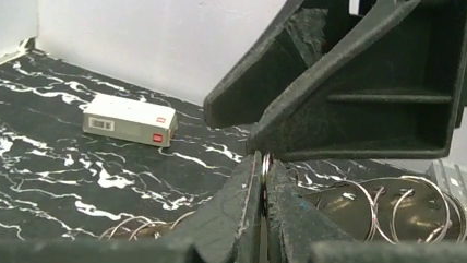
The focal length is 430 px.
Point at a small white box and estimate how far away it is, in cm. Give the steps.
Pixel: (119, 118)
Endpoints: (85, 111), (176, 129)
Span in the image = √((176 - 85)² + (129 - 111)²) = 93 px
True span ≈ 12.0 cm
Depth = focal length × true span / span in the image = 430 × 12.0 / 93 = 55.5 cm
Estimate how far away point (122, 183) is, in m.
0.501
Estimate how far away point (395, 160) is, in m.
0.703
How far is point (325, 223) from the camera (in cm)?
8.9
